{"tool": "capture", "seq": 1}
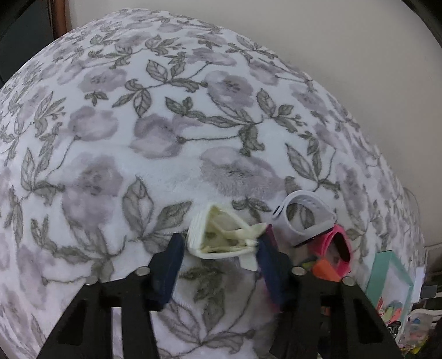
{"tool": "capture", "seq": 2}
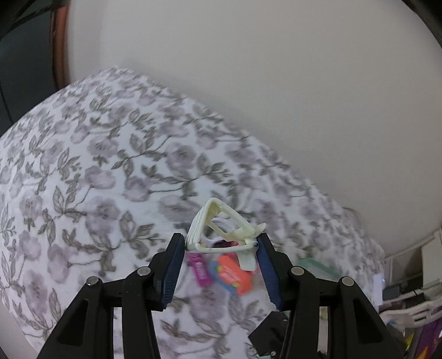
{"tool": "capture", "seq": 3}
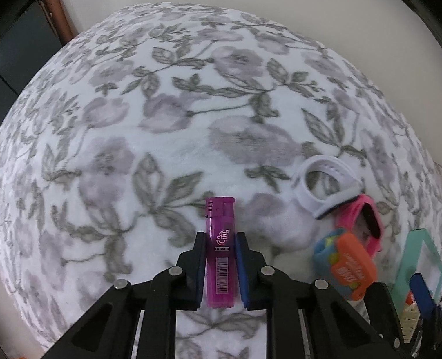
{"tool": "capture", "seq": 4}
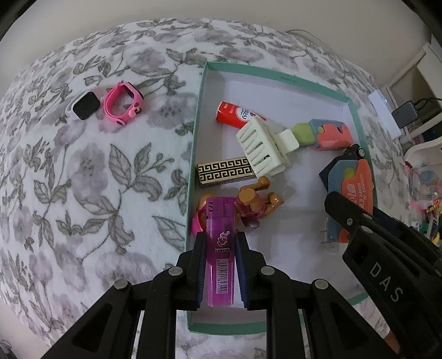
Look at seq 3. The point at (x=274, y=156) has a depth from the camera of fifteen centimetres.
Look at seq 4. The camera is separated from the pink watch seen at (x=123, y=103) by twenty centimetres.
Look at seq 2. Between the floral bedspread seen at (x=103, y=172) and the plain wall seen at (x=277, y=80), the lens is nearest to the floral bedspread.
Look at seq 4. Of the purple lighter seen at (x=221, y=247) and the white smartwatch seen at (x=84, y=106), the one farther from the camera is the white smartwatch.
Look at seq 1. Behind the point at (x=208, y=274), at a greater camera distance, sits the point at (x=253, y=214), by three centimetres.
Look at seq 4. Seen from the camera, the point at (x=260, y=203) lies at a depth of fourteen centimetres.
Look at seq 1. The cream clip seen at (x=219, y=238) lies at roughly thirteen centimetres from the camera.
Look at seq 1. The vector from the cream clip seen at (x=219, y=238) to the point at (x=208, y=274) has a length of three centimetres.
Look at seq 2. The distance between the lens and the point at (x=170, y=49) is forty-four centimetres.
